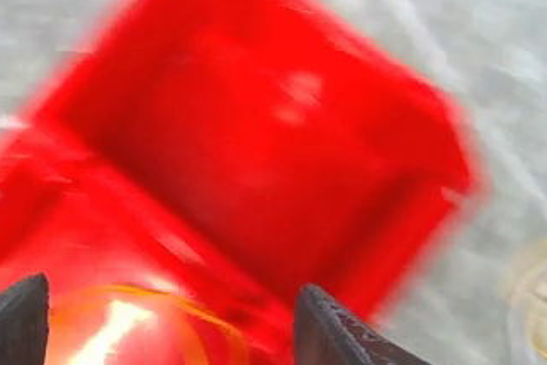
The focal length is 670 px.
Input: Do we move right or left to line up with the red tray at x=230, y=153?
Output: Right.
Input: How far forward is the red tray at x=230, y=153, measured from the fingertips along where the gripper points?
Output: About 0.170 metres.
